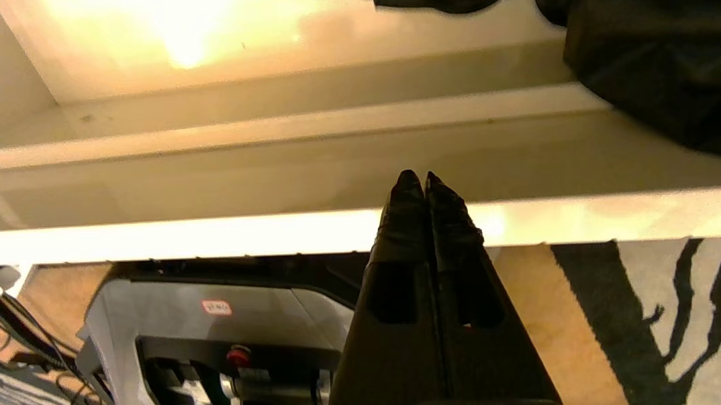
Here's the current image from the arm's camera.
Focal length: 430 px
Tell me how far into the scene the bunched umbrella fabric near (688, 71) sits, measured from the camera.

14 cm

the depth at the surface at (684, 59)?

14 cm

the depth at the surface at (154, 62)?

27 cm

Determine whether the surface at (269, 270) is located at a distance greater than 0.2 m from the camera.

yes

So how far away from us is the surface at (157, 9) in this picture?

25 cm

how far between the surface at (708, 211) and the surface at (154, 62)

29 cm

